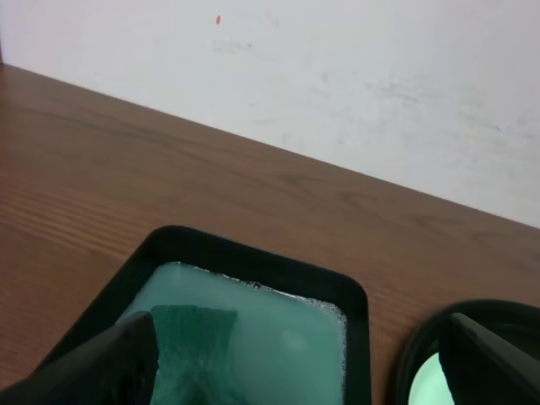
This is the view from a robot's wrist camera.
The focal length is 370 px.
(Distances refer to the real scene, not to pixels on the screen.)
Straight-line distance, the point at <407, 369> to the point at <18, 372>: 26.5 cm.
In this photo, of the point at <18, 372> and the point at <345, 378>, the one closer to the camera is the point at <18, 372>.
The point at <8, 266> lies at roughly 30.0 cm from the camera.
From the viewpoint of this photo, the point at <539, 204> is 57.6 cm away.
The scene depth at the point at <407, 369> is 27.5 cm.
The point at <44, 70> and the point at <345, 378> are 66.6 cm apart.
Of the point at <172, 306> and the point at <44, 70>, the more remote from the camera is the point at <44, 70>.
